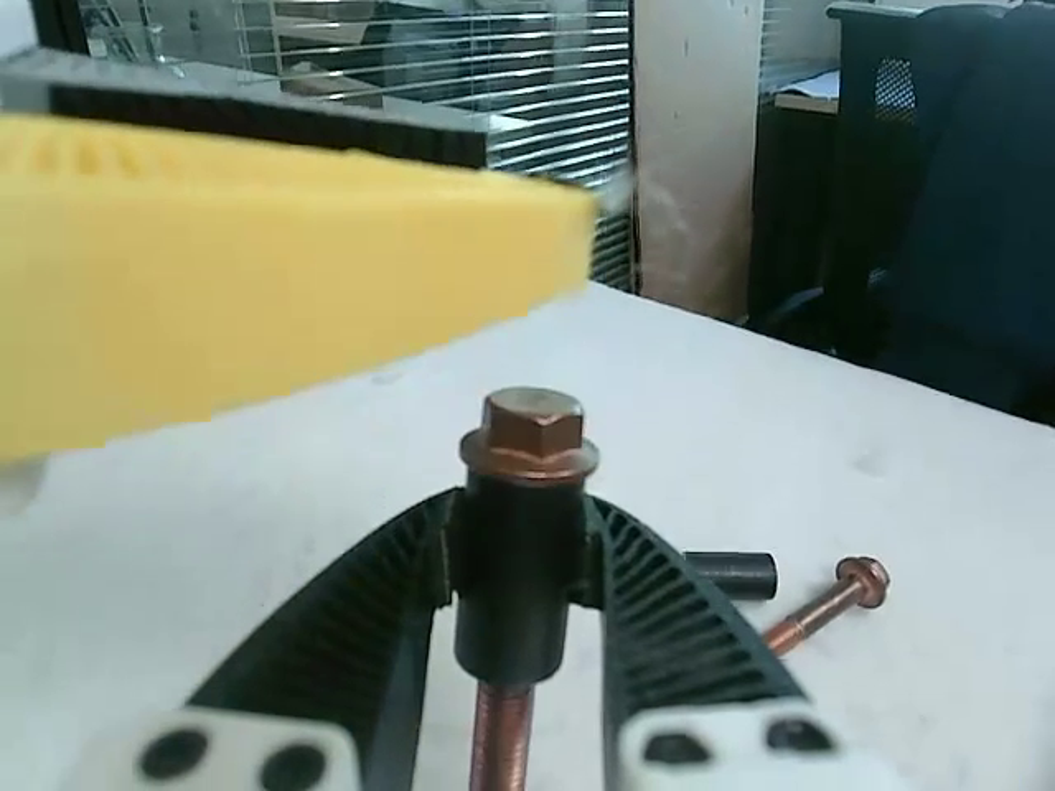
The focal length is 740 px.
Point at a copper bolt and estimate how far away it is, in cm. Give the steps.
Position in the image: (862, 577)
Endpoints: (770, 628), (885, 570)
Span in pixels = sqrt((885 - 770)**2 + (628 - 570)**2) = 129 px
Real span ~ 5.1 cm
Distance from the camera = focal length * real span / span in pixels = 740 * 5.1 / 129 = 29.3 cm
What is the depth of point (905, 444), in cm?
40.9
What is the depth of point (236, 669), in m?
0.086
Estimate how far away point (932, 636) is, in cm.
28.6
